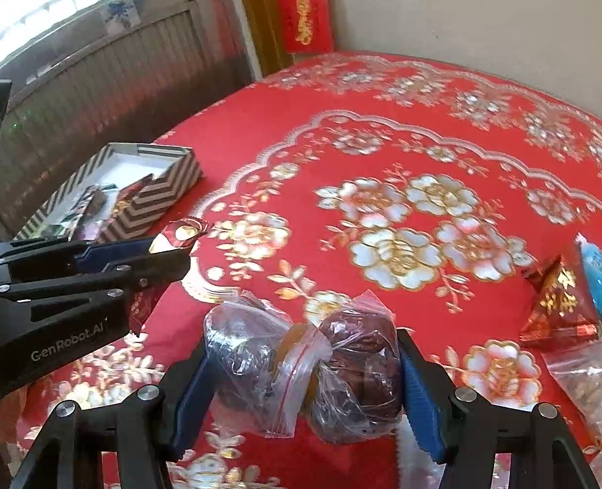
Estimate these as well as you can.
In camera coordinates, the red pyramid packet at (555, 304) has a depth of 12cm.
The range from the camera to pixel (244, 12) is 58cm.
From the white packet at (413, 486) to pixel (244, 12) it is 87cm.
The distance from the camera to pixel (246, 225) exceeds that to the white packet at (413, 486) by 14cm.
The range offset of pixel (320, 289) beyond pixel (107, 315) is 10cm.
